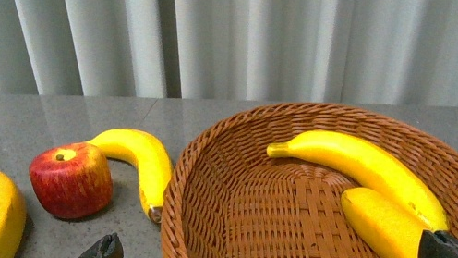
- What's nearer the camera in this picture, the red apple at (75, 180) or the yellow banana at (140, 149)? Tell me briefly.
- The red apple is closest.
